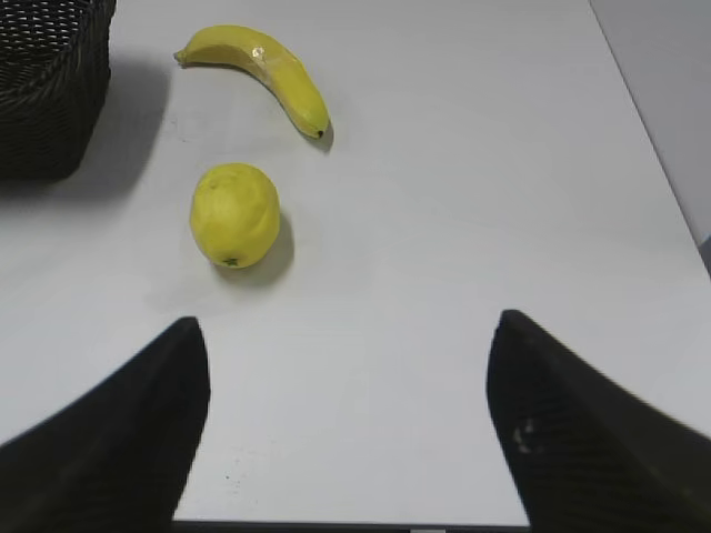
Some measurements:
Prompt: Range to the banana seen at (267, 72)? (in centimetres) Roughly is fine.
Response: The range from the camera to the banana seen at (267, 72) is 50 cm.

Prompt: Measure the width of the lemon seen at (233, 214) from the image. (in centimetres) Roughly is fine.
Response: The width of the lemon seen at (233, 214) is 6 cm.

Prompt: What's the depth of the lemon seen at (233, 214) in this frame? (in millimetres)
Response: The camera is separated from the lemon seen at (233, 214) by 360 mm.

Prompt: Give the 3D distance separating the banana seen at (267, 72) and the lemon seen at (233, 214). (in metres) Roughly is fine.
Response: The 3D distance between the banana seen at (267, 72) and the lemon seen at (233, 214) comes to 0.19 m.

